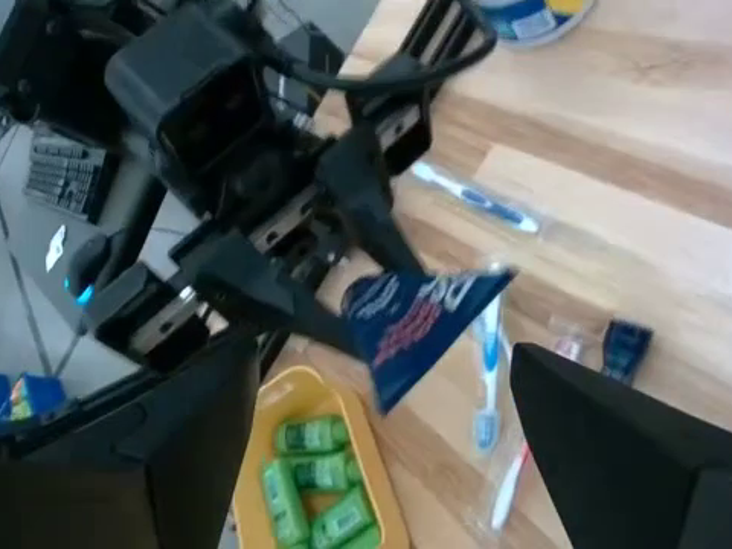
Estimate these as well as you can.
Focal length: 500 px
Q: Work out which of the spot at 680,154 and the spot at 438,48 is closer to the camera. Answer in a sentence.
A: For the spot at 680,154 versus the spot at 438,48, closer to the camera is the spot at 680,154.
Q: Camera distance of the spot at 507,470? Report lengths in inches. Answer in a sentence.
A: Relative to the camera, the spot at 507,470 sits at a depth of 16 inches.
Q: how far away is the spot at 630,322 from the camera in this shot
Report lengths in inches. Answer in a sentence.
A: The distance from the camera to the spot at 630,322 comes out to 15 inches.
Q: Judging by depth only, is the spot at 693,32 nearer to the viewer than the spot at 8,392?
A: yep
Q: Tell me the distance from the viewpoint to the spot at 150,57. Report lengths in inches. Answer in a sentence.
A: From where the picture was taken, the spot at 150,57 is about 7 inches away.
